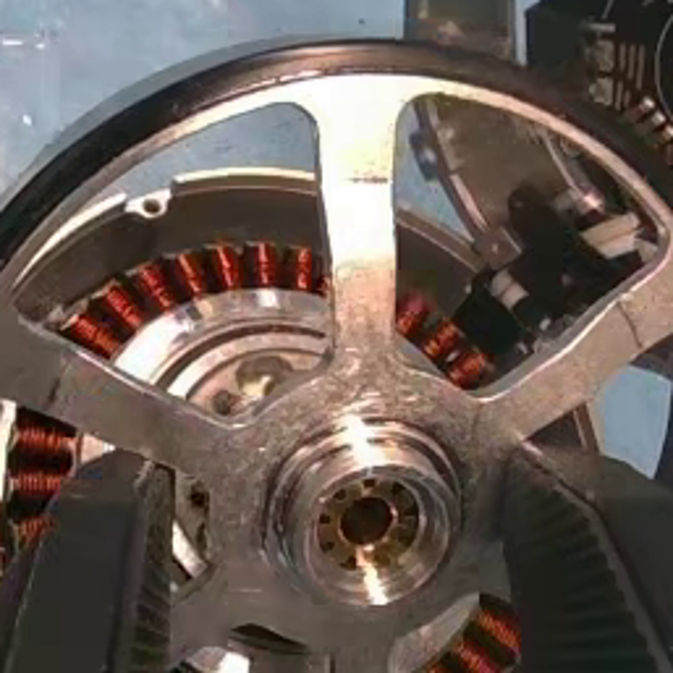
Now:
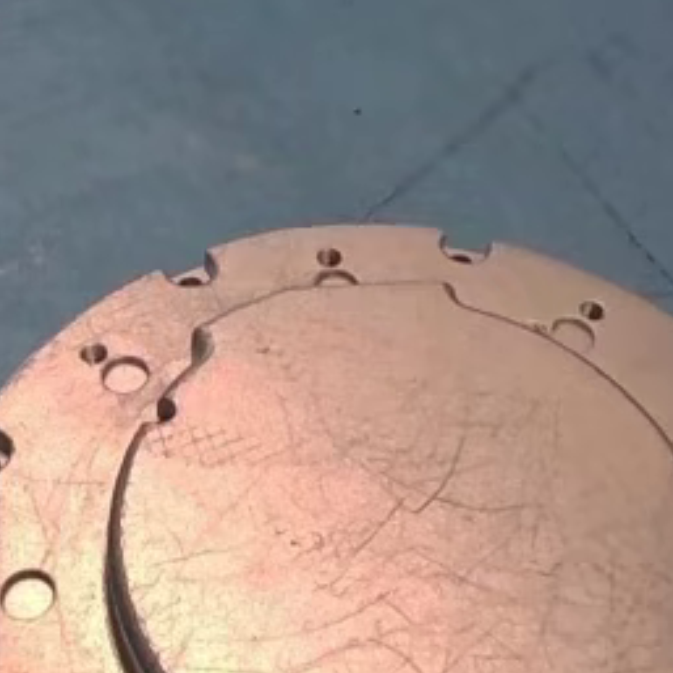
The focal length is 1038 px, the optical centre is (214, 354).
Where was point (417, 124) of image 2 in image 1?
hidden
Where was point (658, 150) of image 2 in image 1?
hidden
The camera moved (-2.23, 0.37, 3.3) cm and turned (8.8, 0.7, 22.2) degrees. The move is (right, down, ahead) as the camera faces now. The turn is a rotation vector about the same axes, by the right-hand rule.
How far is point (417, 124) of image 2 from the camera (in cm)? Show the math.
Match in image 1: hidden, so can't triangulate
Depth ≈ 21.0 cm
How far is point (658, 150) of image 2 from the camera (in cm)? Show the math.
Match in image 1: hidden, so can't triangulate
Depth ≈ 20.7 cm
